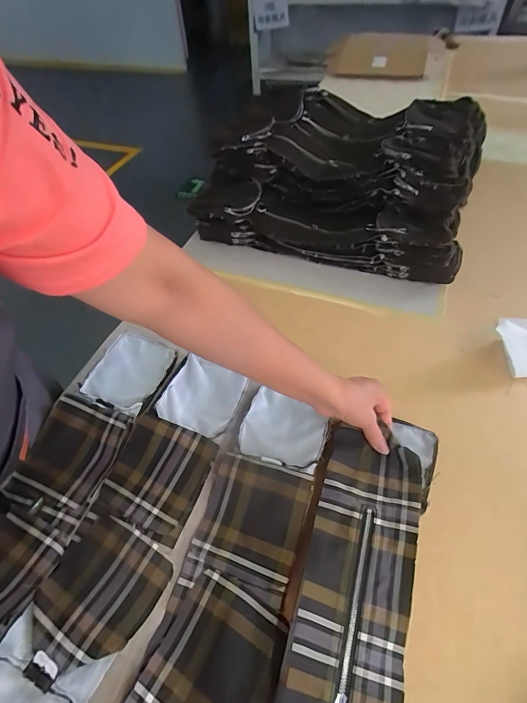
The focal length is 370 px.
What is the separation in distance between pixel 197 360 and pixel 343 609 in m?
0.38

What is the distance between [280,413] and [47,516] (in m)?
0.32

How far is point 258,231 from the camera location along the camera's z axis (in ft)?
2.44

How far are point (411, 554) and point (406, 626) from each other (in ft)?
0.22

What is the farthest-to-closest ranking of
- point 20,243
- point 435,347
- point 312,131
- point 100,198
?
1. point 312,131
2. point 435,347
3. point 100,198
4. point 20,243

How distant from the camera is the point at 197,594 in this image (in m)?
0.40

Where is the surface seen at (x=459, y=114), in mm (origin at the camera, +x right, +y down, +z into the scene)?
(396, -479, 741)

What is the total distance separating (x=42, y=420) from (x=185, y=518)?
0.828ft

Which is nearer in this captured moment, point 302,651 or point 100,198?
point 100,198

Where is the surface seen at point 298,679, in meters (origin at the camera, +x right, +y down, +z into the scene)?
(0.032, 0.298, 0.334)

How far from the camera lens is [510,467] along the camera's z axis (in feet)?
1.53

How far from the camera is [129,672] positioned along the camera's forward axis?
370mm

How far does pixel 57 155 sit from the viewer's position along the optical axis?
0.725 ft

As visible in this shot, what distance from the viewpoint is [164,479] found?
47.6 centimetres

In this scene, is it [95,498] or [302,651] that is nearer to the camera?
[302,651]

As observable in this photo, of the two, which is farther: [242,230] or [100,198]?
[242,230]

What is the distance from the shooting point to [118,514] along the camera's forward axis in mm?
450

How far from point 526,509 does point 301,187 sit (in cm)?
68.7

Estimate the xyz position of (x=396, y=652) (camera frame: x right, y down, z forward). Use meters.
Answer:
(0.130, 0.296, 0.362)

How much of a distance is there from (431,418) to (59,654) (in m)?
0.51

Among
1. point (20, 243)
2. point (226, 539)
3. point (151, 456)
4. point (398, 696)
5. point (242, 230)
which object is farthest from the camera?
point (242, 230)

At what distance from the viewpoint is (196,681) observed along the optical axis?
0.35m

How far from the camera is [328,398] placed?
428 mm
